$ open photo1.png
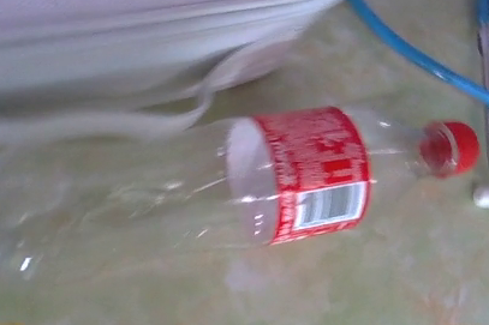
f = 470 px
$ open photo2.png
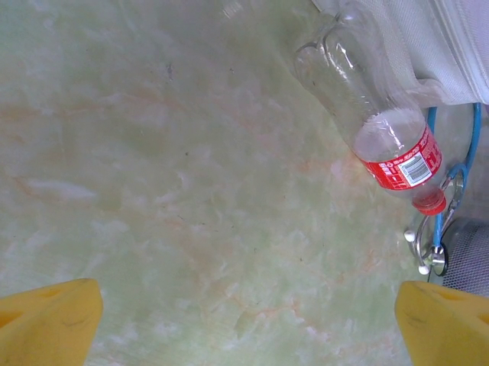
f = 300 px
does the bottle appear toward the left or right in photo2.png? right
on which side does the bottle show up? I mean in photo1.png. left
